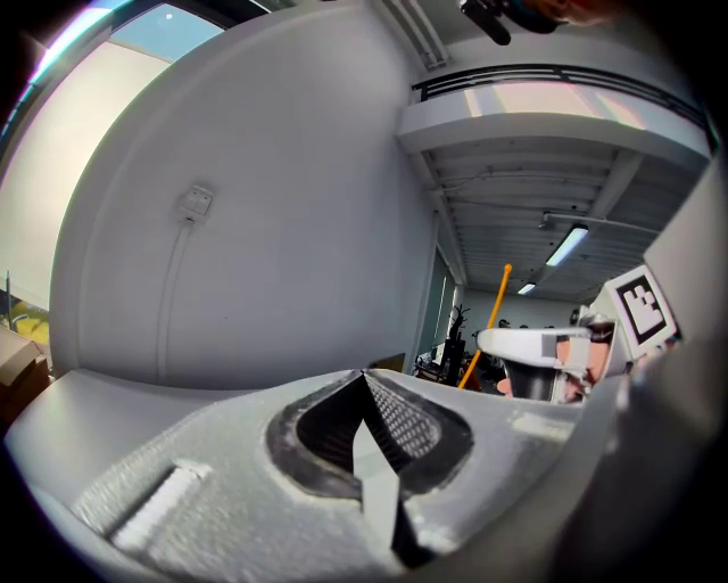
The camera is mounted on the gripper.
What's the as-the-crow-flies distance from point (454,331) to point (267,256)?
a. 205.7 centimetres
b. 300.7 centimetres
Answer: b. 300.7 centimetres
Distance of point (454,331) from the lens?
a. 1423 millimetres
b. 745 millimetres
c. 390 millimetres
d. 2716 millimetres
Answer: d. 2716 millimetres
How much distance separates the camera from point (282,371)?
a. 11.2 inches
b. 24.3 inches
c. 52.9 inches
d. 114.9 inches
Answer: b. 24.3 inches
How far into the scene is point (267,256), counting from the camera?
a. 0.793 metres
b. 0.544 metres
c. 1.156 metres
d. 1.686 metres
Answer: b. 0.544 metres
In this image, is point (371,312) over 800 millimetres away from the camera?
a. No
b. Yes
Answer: b. Yes
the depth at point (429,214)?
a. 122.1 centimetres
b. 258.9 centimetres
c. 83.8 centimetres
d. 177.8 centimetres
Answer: d. 177.8 centimetres
